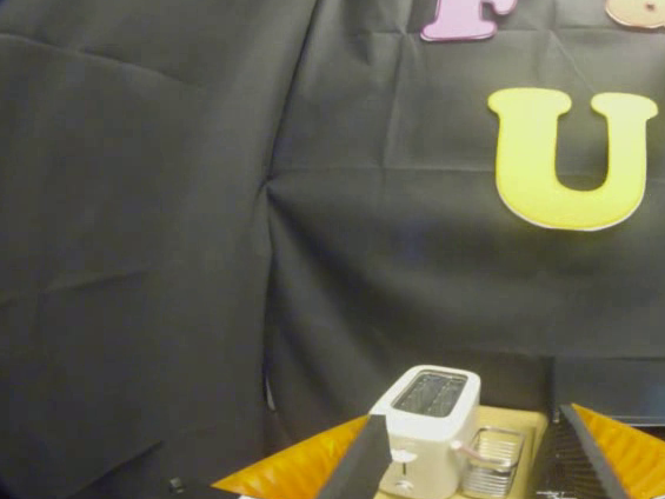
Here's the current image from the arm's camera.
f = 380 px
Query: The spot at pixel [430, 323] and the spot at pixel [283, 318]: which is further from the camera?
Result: The spot at pixel [283, 318] is further.
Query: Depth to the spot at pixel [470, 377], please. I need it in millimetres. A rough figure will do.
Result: Approximately 593 millimetres.
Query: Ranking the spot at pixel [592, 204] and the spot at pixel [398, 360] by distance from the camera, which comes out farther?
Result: My answer is the spot at pixel [398, 360].
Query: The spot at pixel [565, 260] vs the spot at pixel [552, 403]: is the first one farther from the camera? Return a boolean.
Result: True
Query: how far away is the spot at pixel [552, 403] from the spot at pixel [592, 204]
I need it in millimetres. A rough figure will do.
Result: About 436 millimetres apart.
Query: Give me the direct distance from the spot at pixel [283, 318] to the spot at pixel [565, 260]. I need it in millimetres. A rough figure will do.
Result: That's roughly 653 millimetres.
